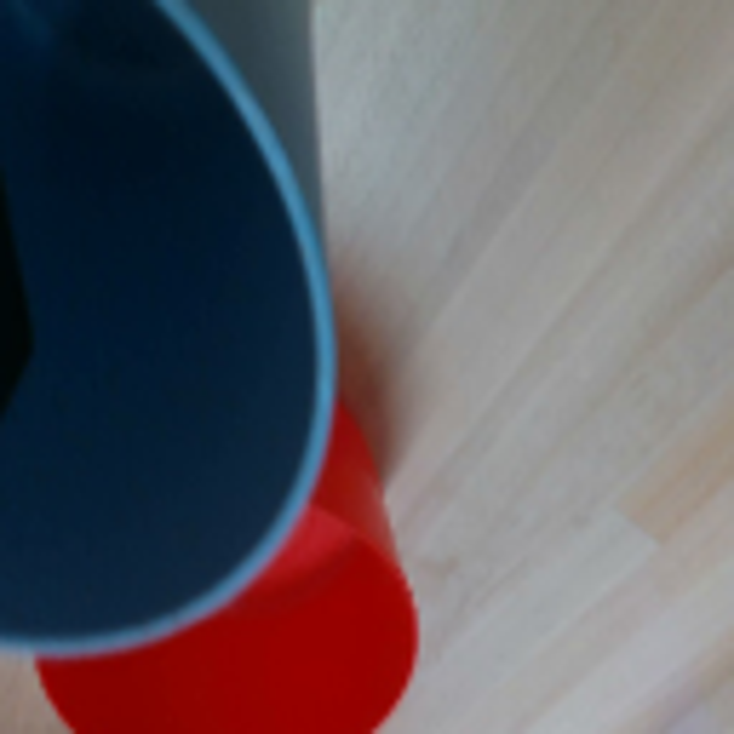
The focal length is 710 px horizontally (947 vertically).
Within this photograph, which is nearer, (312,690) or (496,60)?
(496,60)

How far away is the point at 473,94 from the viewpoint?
183mm

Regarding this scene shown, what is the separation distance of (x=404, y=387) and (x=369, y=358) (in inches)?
0.60

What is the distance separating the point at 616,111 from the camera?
18.6 cm

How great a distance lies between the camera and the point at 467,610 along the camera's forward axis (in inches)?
12.07

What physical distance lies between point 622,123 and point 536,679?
0.730ft

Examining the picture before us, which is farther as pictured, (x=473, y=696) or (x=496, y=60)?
(x=473, y=696)

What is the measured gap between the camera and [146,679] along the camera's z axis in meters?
0.244

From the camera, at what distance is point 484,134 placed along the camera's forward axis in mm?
189

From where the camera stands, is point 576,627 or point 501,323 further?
point 576,627

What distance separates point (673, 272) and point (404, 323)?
0.269 feet

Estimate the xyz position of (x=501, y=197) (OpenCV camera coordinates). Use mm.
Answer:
(38, -35, 199)

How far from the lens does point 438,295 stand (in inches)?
8.48

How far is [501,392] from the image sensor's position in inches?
9.38

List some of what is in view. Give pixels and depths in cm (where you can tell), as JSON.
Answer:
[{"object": "red bowl", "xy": [272, 616], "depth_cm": 27.1}, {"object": "blue cup", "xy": [146, 318]}]

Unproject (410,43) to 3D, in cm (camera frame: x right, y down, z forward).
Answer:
(1.0, -6.0, 17.6)

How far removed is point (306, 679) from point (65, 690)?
0.080m

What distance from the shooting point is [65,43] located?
160 millimetres
